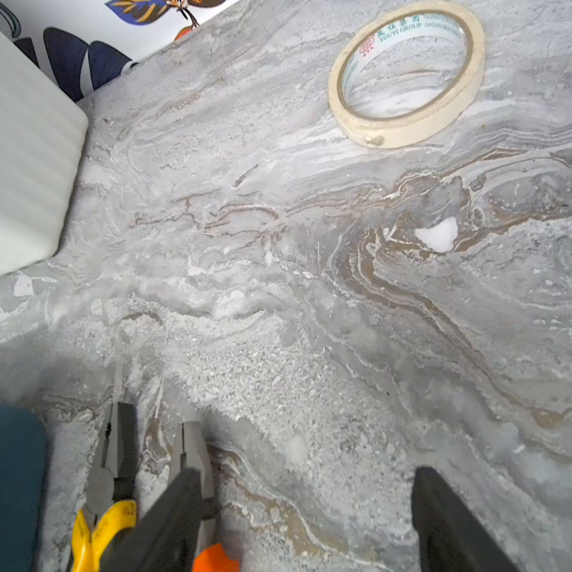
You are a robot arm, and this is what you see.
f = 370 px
Q: Would it be false to say the tape roll at x=441, y=19 is to the left of the yellow pliers at x=105, y=519 from the camera's view?
a. yes
b. no
A: a. yes
Q: Consider two statements: the yellow pliers at x=105, y=519 is to the right of the tape roll at x=441, y=19, and the yellow pliers at x=105, y=519 is to the left of the tape roll at x=441, y=19. Which statement fails, the first claim or the second claim?
a. the second claim
b. the first claim
A: b. the first claim
